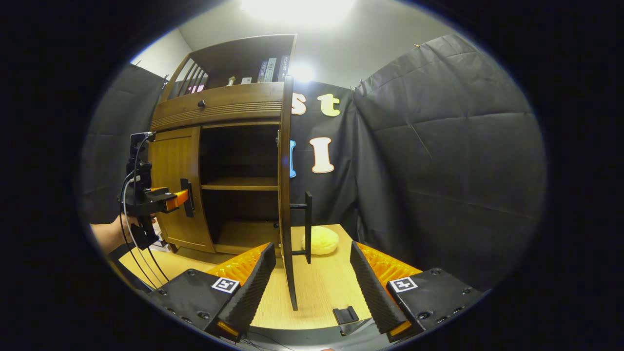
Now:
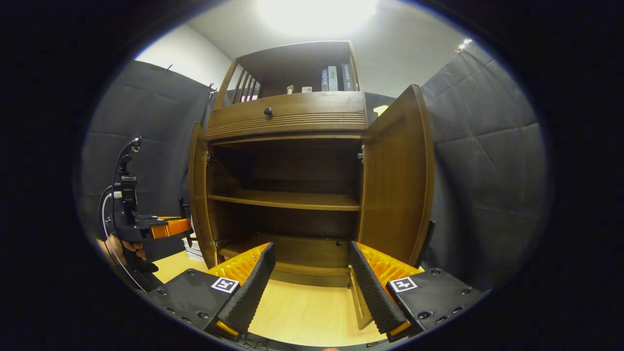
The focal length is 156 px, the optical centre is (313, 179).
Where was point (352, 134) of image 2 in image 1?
[272, 121]
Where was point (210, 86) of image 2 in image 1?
[165, 77]
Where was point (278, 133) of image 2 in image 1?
[209, 123]
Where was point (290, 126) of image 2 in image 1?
[218, 115]
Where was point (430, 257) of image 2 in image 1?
[375, 240]
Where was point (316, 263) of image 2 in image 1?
[253, 244]
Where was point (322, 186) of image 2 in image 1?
[257, 172]
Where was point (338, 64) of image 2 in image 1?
[280, 56]
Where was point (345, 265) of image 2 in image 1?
[281, 245]
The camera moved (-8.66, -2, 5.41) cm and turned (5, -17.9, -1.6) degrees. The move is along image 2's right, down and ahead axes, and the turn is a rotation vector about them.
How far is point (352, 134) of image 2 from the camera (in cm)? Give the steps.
Same point in image 1: (272, 121)
Lens distortion: too large to triangulate
Estimated depth ~ 40.6 cm
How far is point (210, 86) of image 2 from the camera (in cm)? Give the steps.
Same point in image 1: (165, 77)
Lens distortion: too large to triangulate
Estimated depth ~ 96.4 cm
